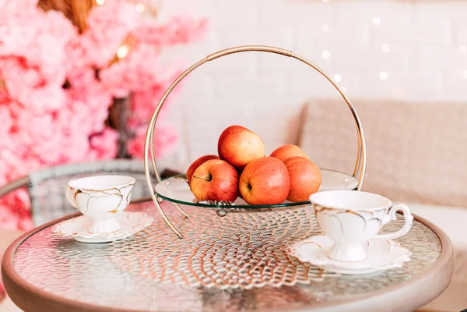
Depth-wise, of the glass serving stand and the red apple at pixel (265, 182), the nearer is the red apple.
In camera coordinates, the white saucer at pixel (366, 266) has a depth of 102.1 cm.
From the lens, the white porcelain cup at pixel (356, 221) is about 101.2 cm away.
Between pixel (360, 216) and pixel (6, 20), the more distant from the lens is pixel (6, 20).
A string stretched from the red apple at pixel (265, 182) to the white porcelain cup at pixel (356, 221) would measure 14.1 cm.
